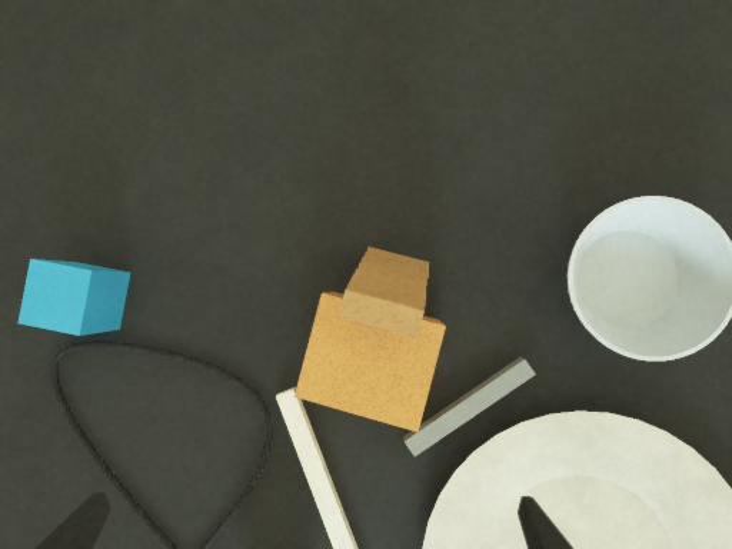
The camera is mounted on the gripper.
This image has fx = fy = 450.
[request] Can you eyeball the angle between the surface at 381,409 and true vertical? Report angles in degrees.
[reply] 90
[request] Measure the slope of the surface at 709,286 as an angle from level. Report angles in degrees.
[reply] 65
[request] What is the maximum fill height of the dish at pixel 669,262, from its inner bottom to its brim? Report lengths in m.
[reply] 0.032
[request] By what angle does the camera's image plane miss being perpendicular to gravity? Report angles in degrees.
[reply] 4
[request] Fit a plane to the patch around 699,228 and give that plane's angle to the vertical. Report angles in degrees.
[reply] 20
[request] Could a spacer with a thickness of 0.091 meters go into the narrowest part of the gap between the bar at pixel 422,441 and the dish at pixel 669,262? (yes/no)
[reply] No.
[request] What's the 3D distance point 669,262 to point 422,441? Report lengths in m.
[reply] 0.207
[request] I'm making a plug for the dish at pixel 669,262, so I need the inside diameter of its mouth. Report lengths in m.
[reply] 0.096
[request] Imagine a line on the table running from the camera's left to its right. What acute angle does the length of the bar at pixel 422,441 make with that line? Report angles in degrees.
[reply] 35
